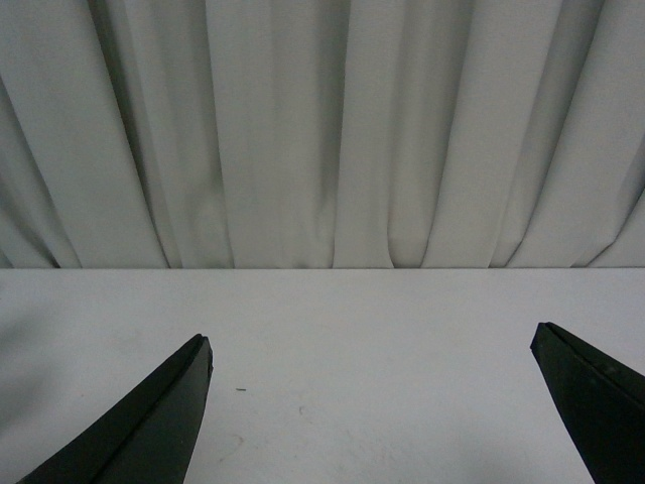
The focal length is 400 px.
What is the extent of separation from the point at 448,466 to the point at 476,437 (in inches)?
1.66

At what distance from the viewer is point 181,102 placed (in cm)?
44.0

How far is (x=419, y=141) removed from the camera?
1.562 feet

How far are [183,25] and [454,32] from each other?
10.85 inches

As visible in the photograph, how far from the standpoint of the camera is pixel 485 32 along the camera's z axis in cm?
39.4

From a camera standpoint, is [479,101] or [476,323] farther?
[476,323]

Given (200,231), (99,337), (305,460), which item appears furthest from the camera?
(200,231)

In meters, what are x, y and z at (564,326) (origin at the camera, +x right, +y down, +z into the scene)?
(0.298, 0.098, 0.490)

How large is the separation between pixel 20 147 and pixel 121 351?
27.6cm

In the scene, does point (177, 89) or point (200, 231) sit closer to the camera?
point (177, 89)

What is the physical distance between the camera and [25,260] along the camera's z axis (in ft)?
1.94

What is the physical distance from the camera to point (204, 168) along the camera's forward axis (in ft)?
1.61

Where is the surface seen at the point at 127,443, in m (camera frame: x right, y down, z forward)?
(-0.032, 0.032, 0.066)

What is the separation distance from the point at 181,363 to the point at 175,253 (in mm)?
527

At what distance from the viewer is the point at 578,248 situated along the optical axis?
56.0 centimetres

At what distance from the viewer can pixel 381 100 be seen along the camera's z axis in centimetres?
42.8

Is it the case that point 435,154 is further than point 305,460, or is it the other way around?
point 435,154

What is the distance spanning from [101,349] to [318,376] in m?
0.26

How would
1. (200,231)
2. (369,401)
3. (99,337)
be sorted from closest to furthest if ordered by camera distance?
(369,401)
(99,337)
(200,231)

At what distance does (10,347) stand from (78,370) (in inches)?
4.06

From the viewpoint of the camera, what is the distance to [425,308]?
52.0cm

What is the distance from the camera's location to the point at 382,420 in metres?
0.38

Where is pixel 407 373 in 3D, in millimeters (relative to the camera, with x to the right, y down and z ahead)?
(90, 135, 427)
